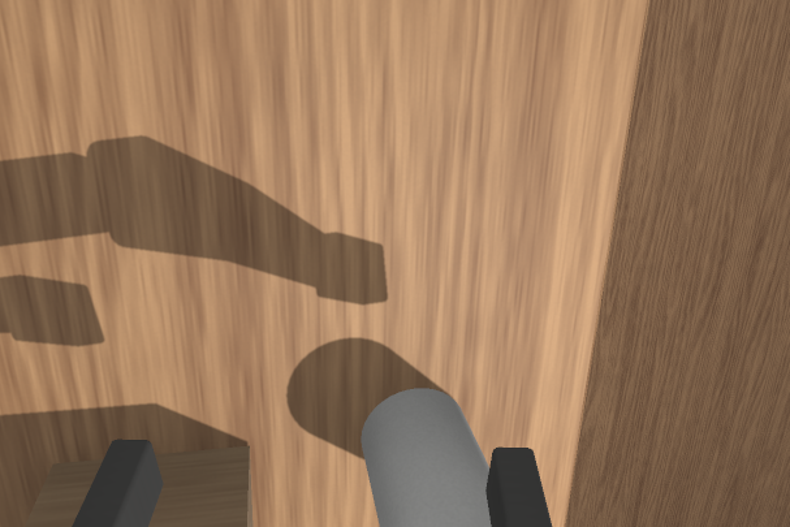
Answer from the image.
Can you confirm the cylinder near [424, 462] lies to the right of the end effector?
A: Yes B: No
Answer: A
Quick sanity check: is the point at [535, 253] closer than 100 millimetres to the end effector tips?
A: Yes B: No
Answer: A
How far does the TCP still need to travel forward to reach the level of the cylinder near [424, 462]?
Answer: 15 millimetres
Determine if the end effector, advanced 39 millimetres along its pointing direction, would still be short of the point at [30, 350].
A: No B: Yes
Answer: A
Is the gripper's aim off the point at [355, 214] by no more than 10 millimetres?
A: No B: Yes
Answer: A
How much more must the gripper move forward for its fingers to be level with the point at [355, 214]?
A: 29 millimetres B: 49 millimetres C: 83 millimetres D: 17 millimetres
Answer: B
